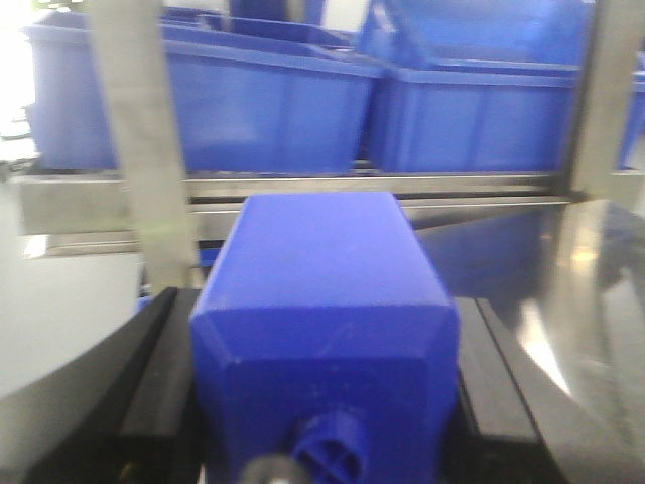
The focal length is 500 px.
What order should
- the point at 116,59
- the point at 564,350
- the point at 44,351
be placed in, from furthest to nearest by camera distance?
the point at 44,351 → the point at 116,59 → the point at 564,350

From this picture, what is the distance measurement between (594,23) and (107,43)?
2.021 ft

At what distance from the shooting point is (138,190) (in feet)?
1.840

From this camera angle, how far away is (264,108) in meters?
0.696

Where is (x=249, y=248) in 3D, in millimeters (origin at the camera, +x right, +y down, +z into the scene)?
(-12, 6, 96)

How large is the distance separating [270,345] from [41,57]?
60.8cm

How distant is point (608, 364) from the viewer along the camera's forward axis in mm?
426

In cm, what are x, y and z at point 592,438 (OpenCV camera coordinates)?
(3.9, 3.0, 6.9)

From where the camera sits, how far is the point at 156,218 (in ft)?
1.891

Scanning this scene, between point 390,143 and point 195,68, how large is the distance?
0.301 m

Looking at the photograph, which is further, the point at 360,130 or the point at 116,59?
the point at 360,130

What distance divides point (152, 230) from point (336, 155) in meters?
0.310

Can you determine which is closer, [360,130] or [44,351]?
[360,130]

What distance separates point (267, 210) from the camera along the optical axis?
0.382ft

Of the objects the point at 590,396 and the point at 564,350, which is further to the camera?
the point at 564,350

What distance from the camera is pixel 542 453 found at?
68mm

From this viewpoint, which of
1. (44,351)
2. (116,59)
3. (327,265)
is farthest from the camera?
(44,351)

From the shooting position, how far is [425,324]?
0.245 ft

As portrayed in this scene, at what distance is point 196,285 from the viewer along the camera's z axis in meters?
0.597

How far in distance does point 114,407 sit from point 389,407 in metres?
0.041

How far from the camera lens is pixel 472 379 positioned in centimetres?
8.4

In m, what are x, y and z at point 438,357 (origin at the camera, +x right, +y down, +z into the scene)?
(0.019, 0.021, 0.075)

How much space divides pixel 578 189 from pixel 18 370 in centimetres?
148.8
